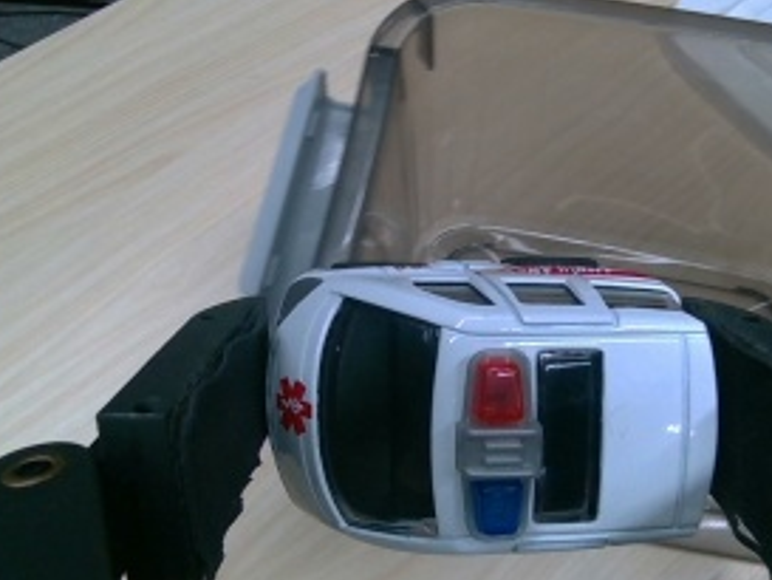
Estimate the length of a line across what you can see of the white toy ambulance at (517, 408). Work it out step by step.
True size: about 6.1 cm
Endpoints: (270, 408), (716, 408)
Apparent size = 716 - 270 = 446 px
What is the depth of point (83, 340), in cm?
28.7
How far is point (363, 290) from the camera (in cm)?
8.4
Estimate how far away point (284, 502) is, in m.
0.265
